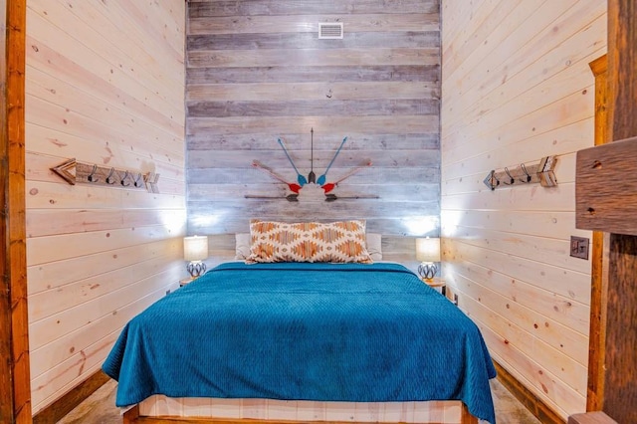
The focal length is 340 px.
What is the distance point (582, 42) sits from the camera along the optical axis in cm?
157

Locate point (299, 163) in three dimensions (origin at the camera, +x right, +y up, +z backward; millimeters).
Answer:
(-197, 490, -3414)

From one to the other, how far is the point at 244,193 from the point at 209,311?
1913 mm

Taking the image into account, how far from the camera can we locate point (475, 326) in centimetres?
157

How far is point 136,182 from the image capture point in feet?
8.35

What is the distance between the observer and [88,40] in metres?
2.06

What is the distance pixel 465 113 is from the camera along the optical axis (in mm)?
2822

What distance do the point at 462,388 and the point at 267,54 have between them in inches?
128

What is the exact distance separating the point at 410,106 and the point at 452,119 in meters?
0.46

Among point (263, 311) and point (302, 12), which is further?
point (302, 12)

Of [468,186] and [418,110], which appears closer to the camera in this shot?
[468,186]

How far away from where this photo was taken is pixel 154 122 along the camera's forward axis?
9.36ft

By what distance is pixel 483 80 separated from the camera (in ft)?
8.23

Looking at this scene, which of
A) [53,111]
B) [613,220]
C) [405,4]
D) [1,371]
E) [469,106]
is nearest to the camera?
[613,220]

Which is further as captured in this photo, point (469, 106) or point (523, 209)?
point (469, 106)

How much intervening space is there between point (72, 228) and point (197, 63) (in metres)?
2.20

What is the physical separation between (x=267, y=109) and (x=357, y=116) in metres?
0.92

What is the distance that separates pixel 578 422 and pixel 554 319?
61.2 inches

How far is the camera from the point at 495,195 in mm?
2324

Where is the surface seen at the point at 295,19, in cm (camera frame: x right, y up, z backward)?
(-23, 193, -337)

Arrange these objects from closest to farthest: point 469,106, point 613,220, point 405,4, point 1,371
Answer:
point 613,220 → point 1,371 → point 469,106 → point 405,4

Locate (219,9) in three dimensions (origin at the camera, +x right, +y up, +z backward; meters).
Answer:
(-1.00, 2.04, -3.39)

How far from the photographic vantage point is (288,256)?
9.45ft
